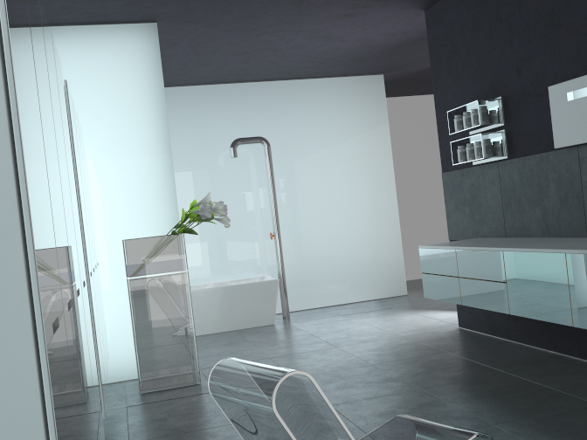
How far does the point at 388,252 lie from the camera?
13.0 metres

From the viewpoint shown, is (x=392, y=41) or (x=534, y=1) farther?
(x=392, y=41)

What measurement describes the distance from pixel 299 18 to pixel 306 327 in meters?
4.18

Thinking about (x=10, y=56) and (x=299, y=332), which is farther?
(x=299, y=332)

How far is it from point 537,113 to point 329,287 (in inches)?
252

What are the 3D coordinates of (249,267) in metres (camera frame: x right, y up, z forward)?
(-0.70, -0.76, 12.49)

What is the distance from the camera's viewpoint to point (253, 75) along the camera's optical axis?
12091mm

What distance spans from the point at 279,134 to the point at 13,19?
34.8 feet

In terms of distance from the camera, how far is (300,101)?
12.7 meters

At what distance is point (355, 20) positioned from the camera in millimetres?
9239

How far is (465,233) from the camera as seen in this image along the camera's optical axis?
8.66m

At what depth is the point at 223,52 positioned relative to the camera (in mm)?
10297

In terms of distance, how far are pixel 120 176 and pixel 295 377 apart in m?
5.33

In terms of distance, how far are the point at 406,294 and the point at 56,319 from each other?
11.0 metres

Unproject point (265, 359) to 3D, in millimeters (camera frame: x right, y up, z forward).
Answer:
(-311, -1544, 8607)

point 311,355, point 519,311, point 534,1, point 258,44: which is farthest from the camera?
point 258,44

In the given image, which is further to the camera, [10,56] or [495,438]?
[495,438]

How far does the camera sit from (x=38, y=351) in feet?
6.58

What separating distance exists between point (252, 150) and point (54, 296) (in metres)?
10.3

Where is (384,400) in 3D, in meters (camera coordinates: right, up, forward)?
(0.73, -1.43, 6.11)

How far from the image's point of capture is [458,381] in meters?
6.45

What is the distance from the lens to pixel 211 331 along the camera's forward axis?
11.2 m

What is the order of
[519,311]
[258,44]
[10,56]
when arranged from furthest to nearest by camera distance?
[258,44] → [519,311] → [10,56]
